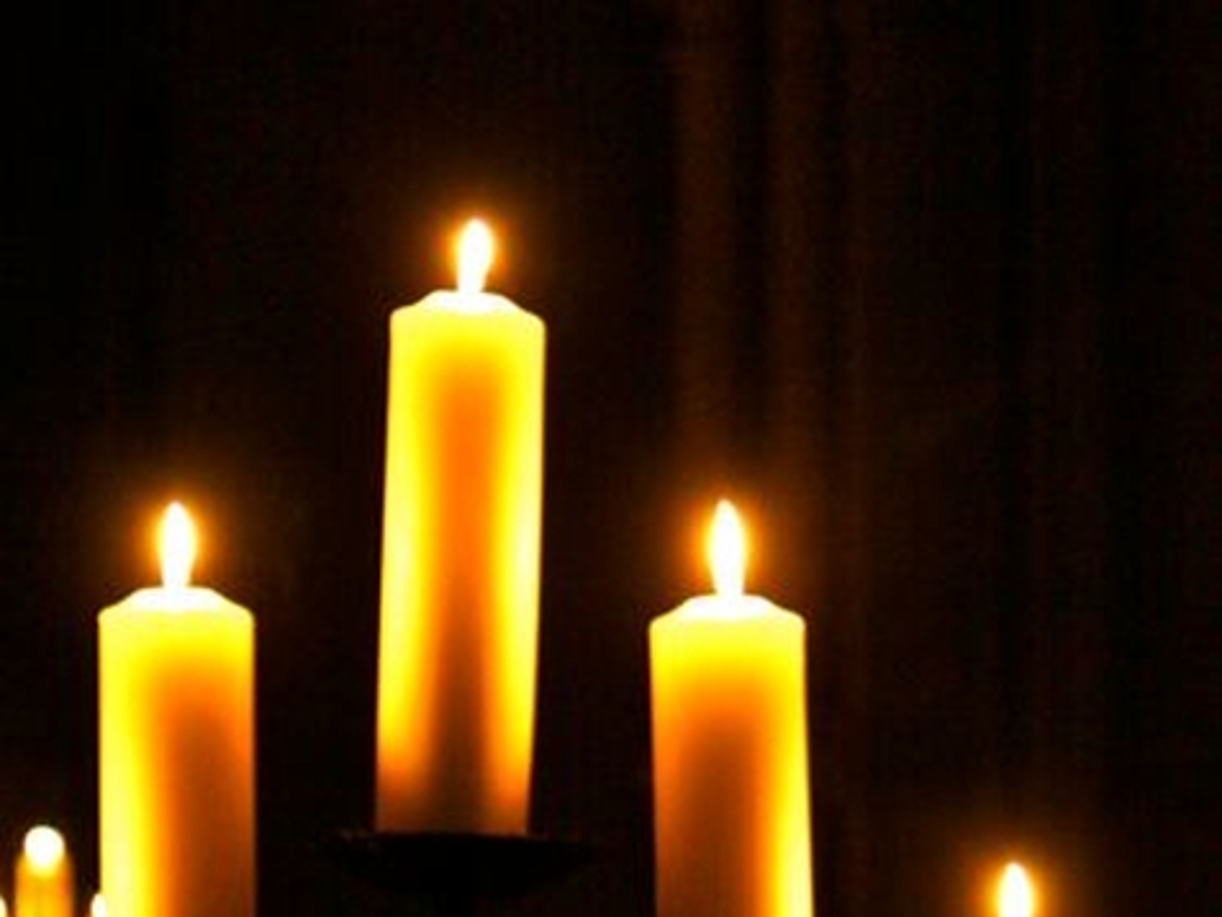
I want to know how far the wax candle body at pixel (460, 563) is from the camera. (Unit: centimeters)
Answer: 171cm
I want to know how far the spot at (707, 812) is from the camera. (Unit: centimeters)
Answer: 175cm
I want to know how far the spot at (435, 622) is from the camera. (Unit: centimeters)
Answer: 172cm
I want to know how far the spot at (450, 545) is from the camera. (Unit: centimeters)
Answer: 172cm
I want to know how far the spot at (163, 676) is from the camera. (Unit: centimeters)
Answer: 175cm
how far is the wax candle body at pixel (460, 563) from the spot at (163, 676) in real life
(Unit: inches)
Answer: 5in
